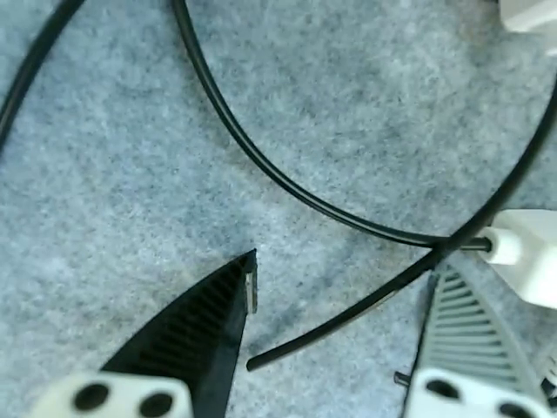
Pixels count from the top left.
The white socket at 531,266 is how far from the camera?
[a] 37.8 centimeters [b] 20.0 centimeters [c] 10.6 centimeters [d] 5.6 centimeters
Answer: c
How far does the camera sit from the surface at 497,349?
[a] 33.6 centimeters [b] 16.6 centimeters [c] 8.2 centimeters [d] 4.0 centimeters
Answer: c
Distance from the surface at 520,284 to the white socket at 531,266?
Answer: 0.6 centimeters
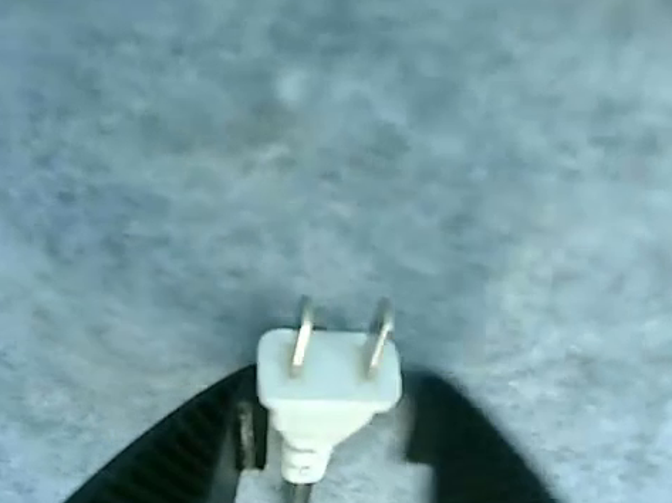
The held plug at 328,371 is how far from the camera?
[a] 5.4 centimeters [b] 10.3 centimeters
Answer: b
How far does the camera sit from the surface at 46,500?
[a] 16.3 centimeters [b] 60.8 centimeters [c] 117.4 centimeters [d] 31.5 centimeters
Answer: a
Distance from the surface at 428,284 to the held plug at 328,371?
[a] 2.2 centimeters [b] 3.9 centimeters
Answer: a
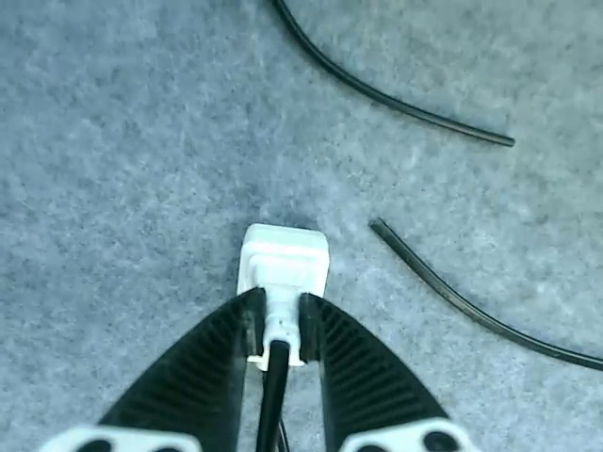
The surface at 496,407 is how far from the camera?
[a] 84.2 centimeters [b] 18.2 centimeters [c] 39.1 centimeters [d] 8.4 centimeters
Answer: b
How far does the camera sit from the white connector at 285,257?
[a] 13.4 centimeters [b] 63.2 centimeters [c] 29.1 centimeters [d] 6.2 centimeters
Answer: a
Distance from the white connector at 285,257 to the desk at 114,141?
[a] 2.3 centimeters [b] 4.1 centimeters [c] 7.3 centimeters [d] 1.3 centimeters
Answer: c
